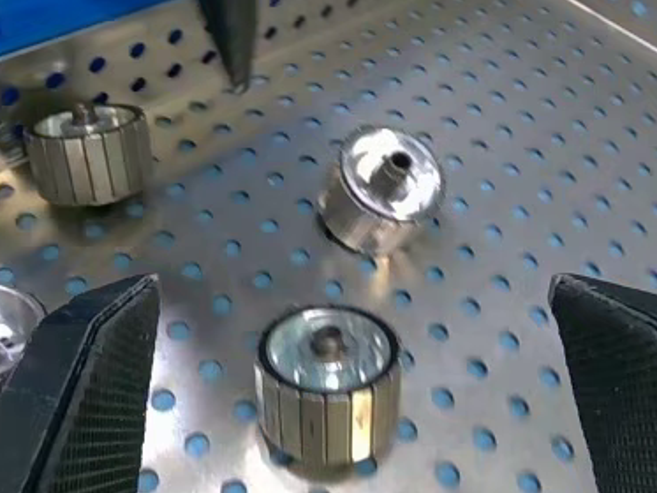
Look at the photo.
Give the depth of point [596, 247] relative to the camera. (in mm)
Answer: roughly 235 millimetres
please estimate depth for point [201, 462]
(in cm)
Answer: roughly 16.8 centimetres
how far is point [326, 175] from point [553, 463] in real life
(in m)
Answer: roughly 0.112 metres
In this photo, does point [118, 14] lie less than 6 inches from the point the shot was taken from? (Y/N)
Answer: N
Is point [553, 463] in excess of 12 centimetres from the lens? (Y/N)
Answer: Y
